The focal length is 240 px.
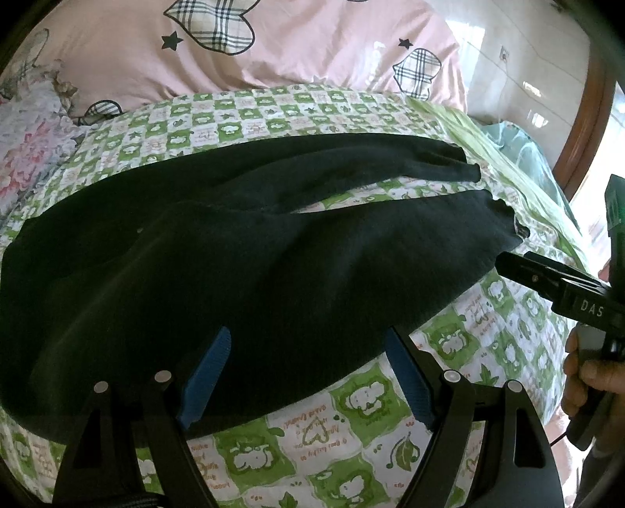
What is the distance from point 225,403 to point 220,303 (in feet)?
0.210

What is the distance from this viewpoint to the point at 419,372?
7.4 centimetres

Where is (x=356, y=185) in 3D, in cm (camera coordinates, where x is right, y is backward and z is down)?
(5.4, -25.5, -8.6)

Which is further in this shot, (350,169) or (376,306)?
(350,169)

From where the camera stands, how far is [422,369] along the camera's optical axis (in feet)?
0.247

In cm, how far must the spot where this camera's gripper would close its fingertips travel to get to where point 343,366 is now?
4.1

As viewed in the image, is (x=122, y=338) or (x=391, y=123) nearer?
(x=122, y=338)

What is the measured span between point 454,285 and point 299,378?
0.473 ft

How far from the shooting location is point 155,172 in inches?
8.40

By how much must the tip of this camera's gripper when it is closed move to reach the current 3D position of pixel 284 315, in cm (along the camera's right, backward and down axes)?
(-1.5, -2.4, 0.0)

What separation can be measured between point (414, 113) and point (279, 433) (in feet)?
2.072

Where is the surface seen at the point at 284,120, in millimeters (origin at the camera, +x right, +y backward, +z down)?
(-38, -358, -241)

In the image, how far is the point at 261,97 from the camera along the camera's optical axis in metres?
0.389

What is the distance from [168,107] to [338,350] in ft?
1.531

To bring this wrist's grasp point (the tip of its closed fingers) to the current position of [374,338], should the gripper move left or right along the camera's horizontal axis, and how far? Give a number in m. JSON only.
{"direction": "right", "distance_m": 0.046}

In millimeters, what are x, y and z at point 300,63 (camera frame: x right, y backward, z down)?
(-15, -396, -437)

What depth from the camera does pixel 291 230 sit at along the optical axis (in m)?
0.197

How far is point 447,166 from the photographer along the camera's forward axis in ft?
0.981

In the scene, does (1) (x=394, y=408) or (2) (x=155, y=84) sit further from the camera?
(2) (x=155, y=84)

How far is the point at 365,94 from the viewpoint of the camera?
1.513ft

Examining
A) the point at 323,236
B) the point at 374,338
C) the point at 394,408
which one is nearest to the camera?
the point at 394,408

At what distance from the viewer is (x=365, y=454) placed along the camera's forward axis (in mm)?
110

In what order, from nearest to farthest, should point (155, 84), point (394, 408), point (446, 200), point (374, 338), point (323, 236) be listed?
point (394, 408), point (374, 338), point (323, 236), point (446, 200), point (155, 84)

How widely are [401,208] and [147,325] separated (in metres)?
0.239

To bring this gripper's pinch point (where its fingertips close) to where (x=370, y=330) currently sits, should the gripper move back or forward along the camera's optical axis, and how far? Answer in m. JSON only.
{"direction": "forward", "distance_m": 0.025}

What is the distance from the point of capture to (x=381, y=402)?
0.431 feet

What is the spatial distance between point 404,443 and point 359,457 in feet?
0.098
